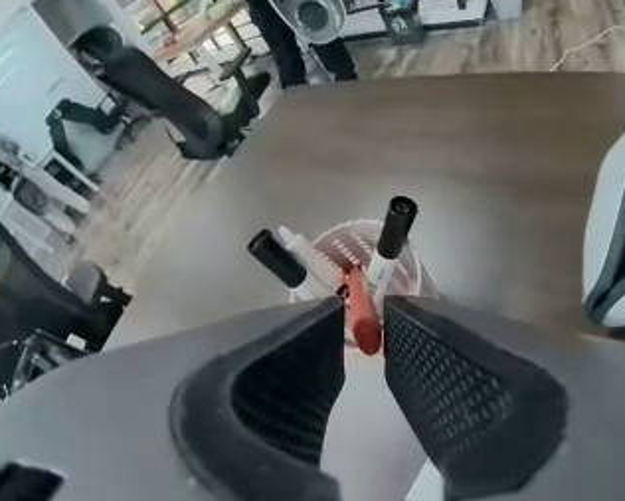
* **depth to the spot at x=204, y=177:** 2.26 metres.
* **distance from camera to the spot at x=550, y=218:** 0.22 metres.
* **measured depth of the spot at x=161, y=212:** 2.33 metres.
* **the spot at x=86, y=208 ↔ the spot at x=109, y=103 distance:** 1.58 metres.
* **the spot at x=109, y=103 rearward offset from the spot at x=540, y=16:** 2.37 metres.
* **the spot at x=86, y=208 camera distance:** 3.24 metres.
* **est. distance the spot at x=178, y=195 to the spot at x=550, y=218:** 2.49 metres.
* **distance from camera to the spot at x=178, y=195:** 2.32 metres.
